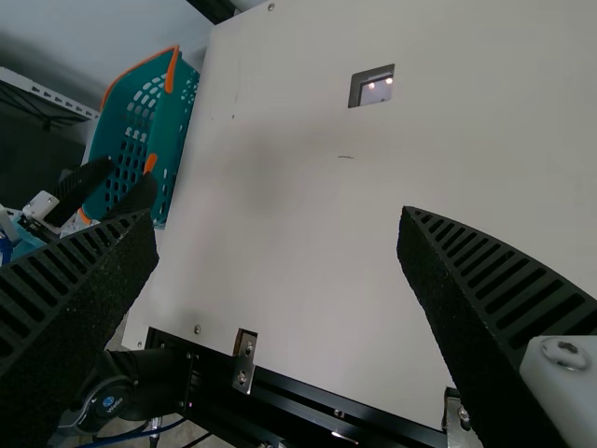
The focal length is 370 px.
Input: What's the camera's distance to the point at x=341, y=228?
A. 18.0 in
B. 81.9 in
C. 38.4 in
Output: A. 18.0 in
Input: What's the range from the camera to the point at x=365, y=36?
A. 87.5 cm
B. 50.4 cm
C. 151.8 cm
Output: B. 50.4 cm
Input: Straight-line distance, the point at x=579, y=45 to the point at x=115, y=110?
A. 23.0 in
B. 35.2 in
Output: B. 35.2 in
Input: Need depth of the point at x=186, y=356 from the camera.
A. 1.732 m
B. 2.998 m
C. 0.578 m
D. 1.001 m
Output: C. 0.578 m
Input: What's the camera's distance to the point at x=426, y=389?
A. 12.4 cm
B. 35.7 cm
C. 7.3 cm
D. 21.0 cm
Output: B. 35.7 cm
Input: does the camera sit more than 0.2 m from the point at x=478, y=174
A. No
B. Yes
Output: B. Yes
